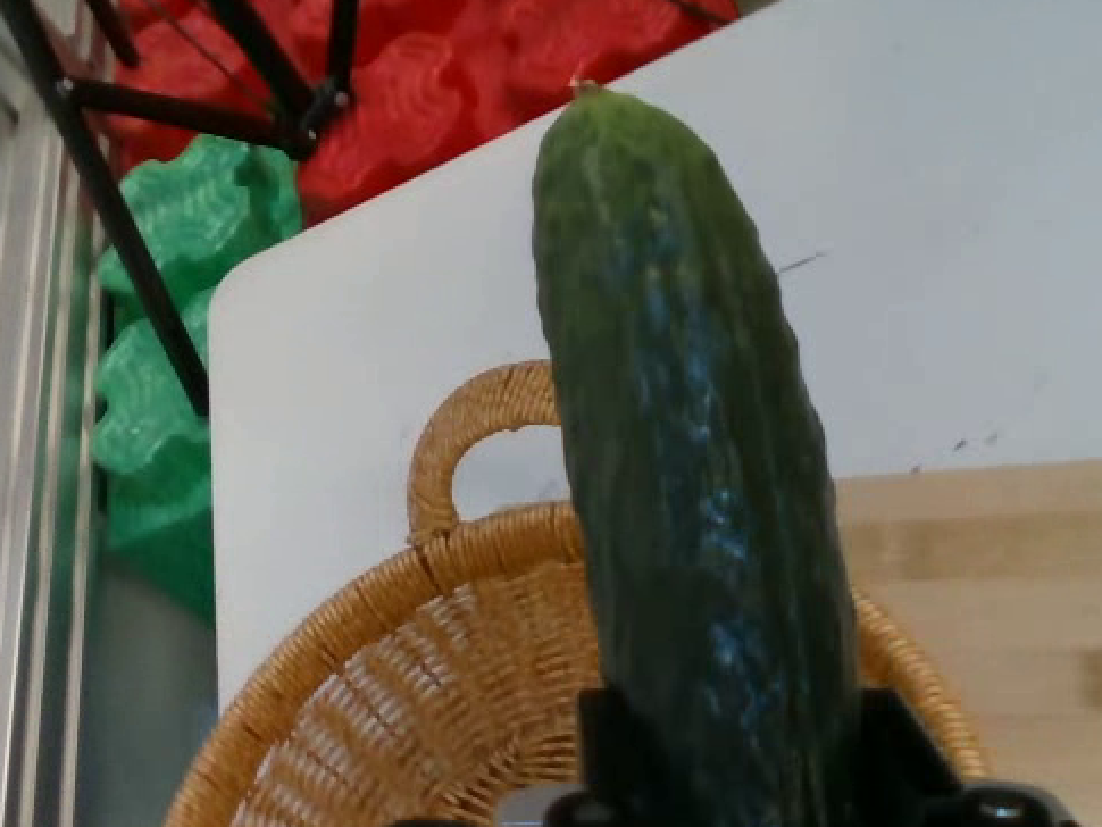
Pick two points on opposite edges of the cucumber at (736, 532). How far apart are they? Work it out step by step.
Real size ≈ 3.0 cm
Edge pixels: (587, 559), (831, 516)
Size in pixels = sqrt((831 - 587)^2 + (559 - 516)^2) = 248 px
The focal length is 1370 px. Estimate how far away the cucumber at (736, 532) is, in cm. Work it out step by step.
Depth = focal length * real size / size in pixels = 1370 * 3.0 / 248 = 16.6 cm
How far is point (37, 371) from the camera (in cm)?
81.6
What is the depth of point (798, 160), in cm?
60.6
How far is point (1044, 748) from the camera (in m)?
0.422
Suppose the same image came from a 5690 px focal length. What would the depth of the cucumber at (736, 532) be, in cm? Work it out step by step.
Depth = focal length * real size / size in pixels = 5690 * 3.0 / 248 = 68.8 cm
